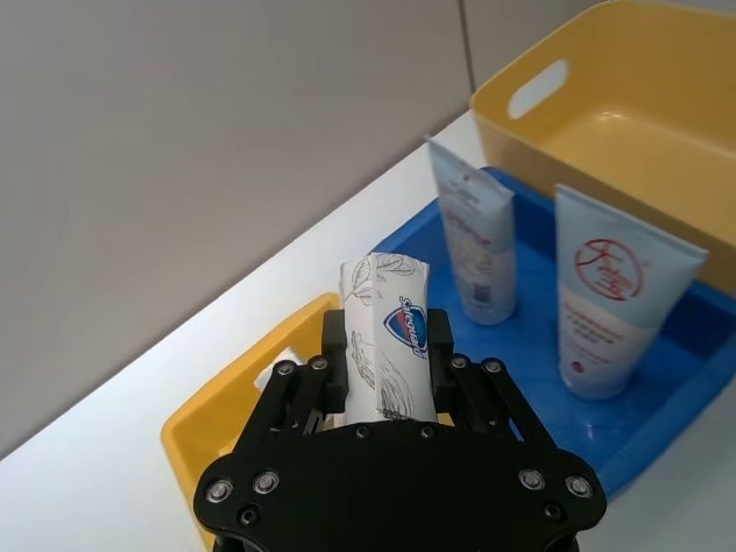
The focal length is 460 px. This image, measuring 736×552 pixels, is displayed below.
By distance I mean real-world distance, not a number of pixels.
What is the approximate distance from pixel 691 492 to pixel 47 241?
1.635 ft

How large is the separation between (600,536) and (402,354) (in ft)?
0.788

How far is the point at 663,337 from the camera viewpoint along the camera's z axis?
35.6 cm

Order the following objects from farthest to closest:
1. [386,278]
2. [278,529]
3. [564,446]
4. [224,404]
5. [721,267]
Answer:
[224,404] → [564,446] → [721,267] → [386,278] → [278,529]

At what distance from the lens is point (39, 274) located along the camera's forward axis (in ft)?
1.205

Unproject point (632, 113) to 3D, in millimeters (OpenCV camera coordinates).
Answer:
(285, -175, 489)

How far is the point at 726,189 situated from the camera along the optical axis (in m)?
0.420

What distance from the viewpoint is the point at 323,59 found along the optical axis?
43.6cm

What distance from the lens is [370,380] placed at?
149 mm

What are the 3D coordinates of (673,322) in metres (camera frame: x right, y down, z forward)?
(0.228, 0.034, 0.340)

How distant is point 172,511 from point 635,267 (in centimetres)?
39.6

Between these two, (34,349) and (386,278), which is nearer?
(386,278)

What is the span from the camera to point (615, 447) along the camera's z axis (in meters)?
0.321

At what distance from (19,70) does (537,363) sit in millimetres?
425

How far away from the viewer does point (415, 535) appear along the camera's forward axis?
9.0cm

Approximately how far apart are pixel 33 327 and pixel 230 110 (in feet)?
0.828

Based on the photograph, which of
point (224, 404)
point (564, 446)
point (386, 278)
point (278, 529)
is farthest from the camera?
point (224, 404)

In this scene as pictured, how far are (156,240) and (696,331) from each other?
1.463 ft

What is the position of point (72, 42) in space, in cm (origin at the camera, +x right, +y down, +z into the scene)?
(-19.8, -15.6, 30.3)

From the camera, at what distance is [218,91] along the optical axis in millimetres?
385

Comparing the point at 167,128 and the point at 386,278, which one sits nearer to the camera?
the point at 386,278

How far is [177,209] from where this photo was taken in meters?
0.417

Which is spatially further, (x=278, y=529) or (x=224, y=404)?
(x=224, y=404)
